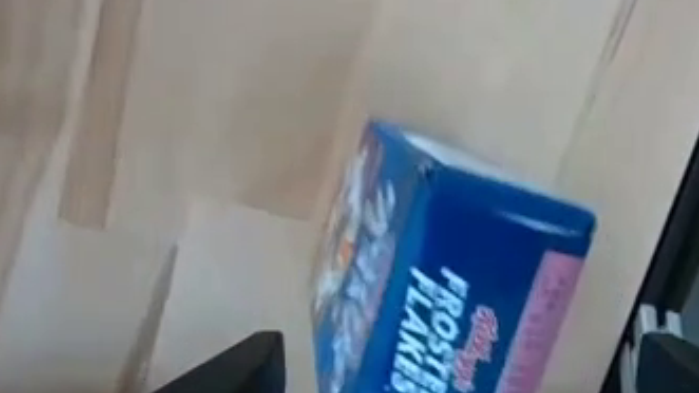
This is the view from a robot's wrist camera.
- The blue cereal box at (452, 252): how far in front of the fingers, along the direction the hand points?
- 3.7 cm
